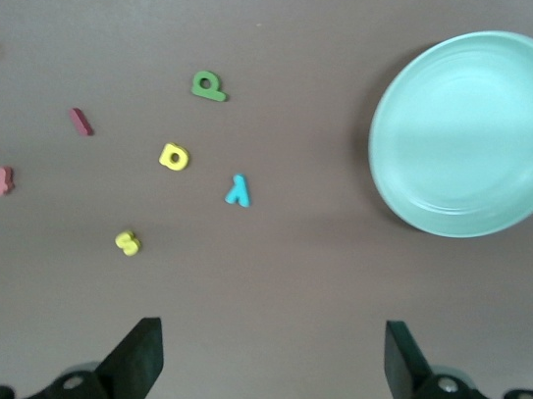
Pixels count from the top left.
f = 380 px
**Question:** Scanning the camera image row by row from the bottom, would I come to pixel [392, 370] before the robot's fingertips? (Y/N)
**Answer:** Y

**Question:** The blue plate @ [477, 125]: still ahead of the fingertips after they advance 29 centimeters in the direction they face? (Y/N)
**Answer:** N

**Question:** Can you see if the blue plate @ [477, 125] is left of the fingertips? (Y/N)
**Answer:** N

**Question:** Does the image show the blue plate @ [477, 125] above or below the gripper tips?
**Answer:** above

